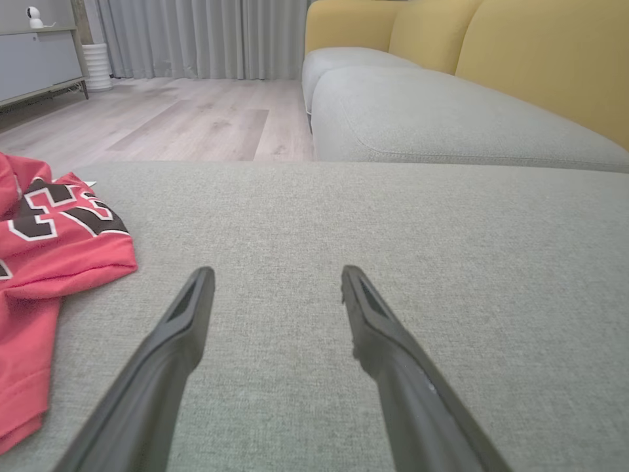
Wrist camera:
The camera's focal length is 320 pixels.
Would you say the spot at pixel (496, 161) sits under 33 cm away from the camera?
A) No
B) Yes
A
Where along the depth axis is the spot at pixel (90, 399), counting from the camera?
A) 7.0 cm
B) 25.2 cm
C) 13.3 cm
C
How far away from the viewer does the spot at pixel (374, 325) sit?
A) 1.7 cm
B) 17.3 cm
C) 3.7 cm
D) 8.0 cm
D
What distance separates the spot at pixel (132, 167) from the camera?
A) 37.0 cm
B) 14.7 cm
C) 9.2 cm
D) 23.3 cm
A
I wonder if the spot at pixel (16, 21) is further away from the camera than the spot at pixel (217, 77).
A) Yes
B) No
B
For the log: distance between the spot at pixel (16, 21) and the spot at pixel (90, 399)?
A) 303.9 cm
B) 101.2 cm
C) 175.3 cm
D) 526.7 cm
A
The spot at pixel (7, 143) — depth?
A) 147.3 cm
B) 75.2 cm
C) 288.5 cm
A
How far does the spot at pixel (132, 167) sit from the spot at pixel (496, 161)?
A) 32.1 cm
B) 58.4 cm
B
